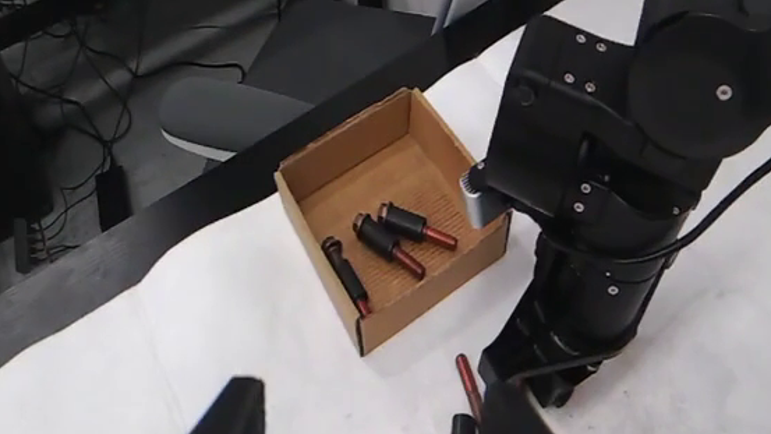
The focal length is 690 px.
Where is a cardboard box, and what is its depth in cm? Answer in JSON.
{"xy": [395, 152], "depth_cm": 61.5}
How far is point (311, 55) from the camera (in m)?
1.195
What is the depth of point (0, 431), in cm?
49.2
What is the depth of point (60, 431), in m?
0.486
